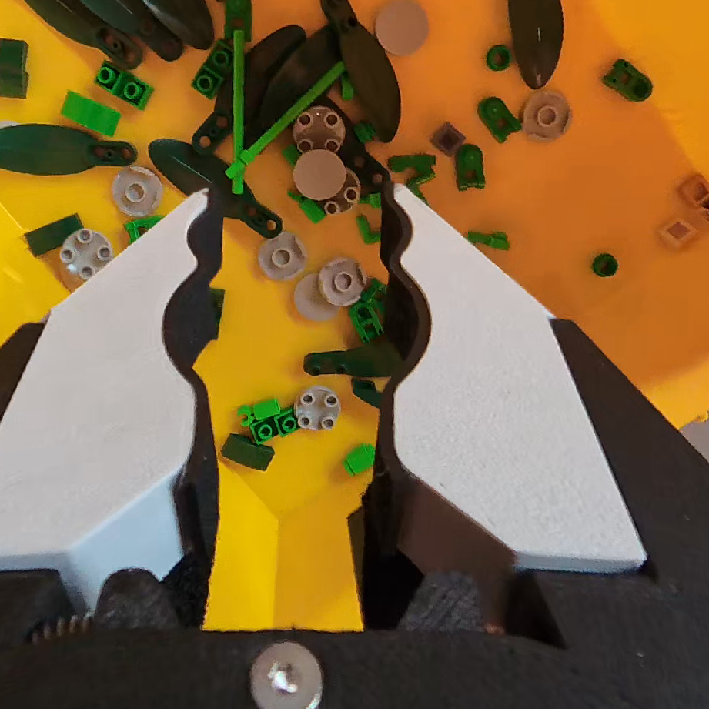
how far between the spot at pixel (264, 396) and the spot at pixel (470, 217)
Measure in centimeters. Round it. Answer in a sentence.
Measured in 3D, the distance from the spot at pixel (264, 396) to the spot at pixel (470, 217) is 9 centimeters.

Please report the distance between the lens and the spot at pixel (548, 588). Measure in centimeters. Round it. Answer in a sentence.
The camera sees the spot at pixel (548, 588) at a depth of 7 centimeters.

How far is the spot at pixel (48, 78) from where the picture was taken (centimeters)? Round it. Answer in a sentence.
Looking through the camera, the spot at pixel (48, 78) is about 17 centimeters away.

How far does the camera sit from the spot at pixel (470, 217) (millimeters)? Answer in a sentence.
Relative to the camera, the spot at pixel (470, 217) sits at a depth of 199 millimeters.

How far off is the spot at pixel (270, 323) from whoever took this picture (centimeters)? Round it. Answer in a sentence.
The estimated depth of the spot at pixel (270, 323) from the camera is 21 centimeters.

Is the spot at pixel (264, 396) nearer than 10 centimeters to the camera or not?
No.

